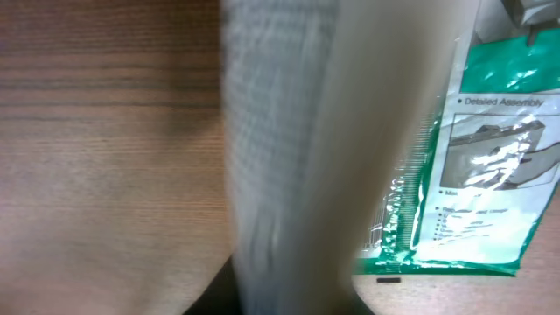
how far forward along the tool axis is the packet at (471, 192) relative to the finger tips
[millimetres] 52 millimetres
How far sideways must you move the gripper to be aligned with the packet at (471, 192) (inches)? 3.9 inches to the right
